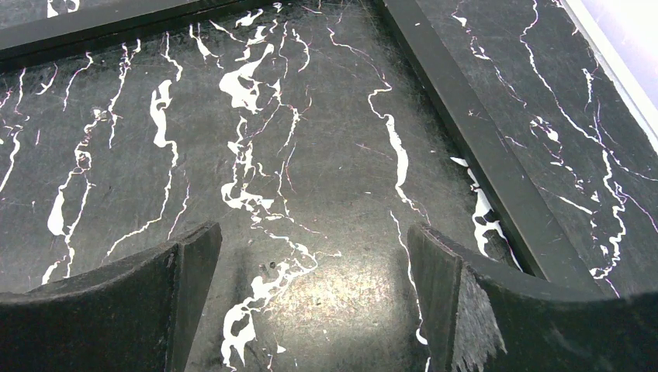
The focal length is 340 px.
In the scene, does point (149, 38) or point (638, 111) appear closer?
point (638, 111)

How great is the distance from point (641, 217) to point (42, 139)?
1.156 ft

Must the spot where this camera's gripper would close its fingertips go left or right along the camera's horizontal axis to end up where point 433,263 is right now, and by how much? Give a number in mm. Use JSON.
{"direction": "right", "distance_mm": 44}

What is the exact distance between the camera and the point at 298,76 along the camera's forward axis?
22.3 centimetres

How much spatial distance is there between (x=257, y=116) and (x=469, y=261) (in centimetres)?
15.8

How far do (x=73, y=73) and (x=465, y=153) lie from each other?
10.44 inches

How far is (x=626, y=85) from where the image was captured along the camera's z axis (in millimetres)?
212

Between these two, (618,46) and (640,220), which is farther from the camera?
(618,46)

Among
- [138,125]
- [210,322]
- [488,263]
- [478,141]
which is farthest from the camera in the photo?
[138,125]

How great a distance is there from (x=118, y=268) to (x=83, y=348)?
0.027 metres

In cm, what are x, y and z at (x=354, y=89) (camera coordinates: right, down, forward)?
(1.6, -6.5, 21.7)

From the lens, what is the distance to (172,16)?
0.234 meters

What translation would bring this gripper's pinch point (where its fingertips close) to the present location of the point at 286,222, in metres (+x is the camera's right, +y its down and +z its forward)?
(-0.015, 0.000, 0.034)

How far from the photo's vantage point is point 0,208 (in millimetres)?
192

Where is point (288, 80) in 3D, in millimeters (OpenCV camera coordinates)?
(-27, -72, 222)

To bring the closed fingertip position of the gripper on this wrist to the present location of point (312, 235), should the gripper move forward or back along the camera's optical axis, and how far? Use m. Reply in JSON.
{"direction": "forward", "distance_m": 0.030}

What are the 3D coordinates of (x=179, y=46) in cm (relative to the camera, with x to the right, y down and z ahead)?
(-10.6, -10.2, 23.7)

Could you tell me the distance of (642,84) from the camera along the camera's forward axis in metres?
0.212

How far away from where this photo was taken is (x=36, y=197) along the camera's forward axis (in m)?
0.194

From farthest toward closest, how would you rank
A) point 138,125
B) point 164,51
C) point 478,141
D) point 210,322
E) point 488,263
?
point 164,51, point 138,125, point 478,141, point 210,322, point 488,263

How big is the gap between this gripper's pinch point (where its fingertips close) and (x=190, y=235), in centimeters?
5.1

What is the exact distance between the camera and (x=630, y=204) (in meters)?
0.181

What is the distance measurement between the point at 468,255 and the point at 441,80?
13.4 cm

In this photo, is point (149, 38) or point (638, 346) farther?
point (149, 38)

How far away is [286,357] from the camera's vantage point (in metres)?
0.156

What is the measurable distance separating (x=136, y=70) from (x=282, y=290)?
0.183 m

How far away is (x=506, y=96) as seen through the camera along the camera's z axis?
21.1 cm
